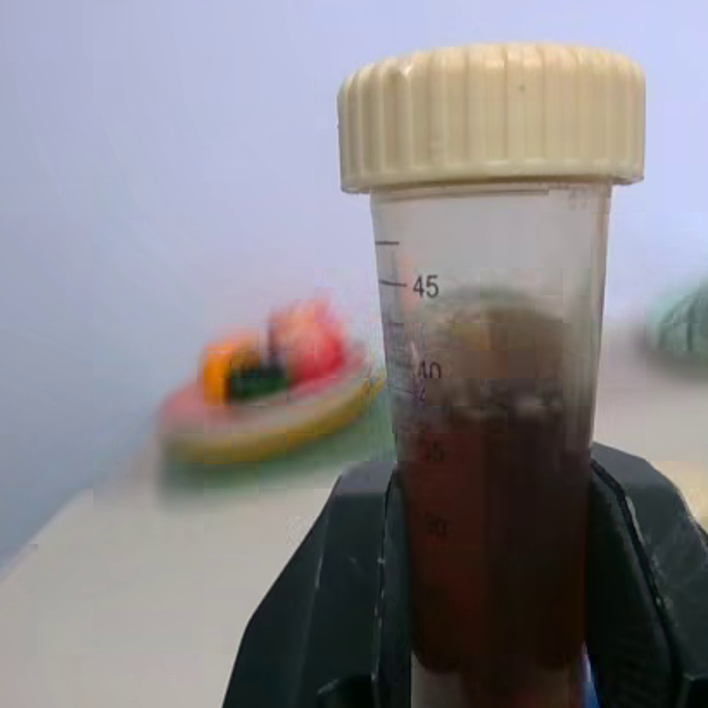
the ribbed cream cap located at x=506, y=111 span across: 1.2 cm
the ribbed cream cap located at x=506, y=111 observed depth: 6.3 cm
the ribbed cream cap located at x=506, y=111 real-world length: 3.1 cm
